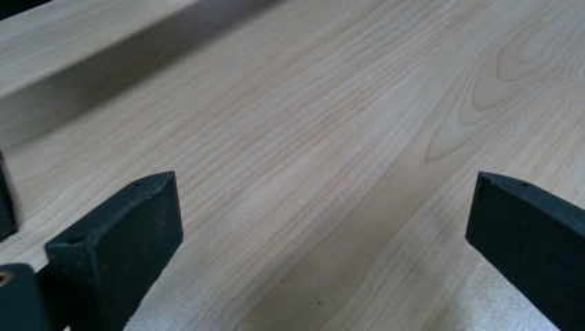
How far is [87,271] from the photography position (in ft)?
0.186

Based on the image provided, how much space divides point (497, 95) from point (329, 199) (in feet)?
0.476

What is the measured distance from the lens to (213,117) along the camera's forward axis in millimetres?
227

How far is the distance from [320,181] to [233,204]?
2.08 inches

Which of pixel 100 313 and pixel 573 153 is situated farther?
pixel 573 153

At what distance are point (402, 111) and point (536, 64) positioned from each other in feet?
0.378

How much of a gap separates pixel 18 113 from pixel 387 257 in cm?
31.9

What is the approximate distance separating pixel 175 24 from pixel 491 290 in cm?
37.5

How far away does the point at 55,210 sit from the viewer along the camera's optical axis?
0.609 ft

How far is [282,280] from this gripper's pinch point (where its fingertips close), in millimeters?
61

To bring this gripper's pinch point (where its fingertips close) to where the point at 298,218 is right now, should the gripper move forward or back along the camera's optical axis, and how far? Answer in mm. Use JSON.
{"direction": "forward", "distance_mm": 52}

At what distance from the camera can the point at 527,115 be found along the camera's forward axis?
193mm

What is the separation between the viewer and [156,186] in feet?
0.258

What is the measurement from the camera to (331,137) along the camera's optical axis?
20.0 centimetres

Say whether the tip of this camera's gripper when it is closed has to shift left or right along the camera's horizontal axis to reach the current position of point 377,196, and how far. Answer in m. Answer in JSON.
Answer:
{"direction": "right", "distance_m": 0.038}

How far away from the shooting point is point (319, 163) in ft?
0.614

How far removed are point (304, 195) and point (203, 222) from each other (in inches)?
2.34

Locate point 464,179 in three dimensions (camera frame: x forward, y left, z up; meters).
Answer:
(0.168, -0.098, -0.008)

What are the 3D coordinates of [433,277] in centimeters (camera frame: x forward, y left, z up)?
(14.0, -6.8, -5.3)

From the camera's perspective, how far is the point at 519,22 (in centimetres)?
26.1

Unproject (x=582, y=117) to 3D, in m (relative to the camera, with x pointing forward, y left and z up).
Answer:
(0.186, -0.183, 0.030)

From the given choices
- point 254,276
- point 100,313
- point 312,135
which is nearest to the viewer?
point 100,313

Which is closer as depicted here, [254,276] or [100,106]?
[254,276]

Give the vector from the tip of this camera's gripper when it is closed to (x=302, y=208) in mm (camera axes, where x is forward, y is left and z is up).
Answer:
(56, 4, -18)

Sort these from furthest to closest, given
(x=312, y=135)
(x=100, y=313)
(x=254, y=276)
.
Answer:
(x=312, y=135) → (x=254, y=276) → (x=100, y=313)

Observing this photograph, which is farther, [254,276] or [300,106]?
[300,106]

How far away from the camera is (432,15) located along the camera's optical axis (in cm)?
28.7
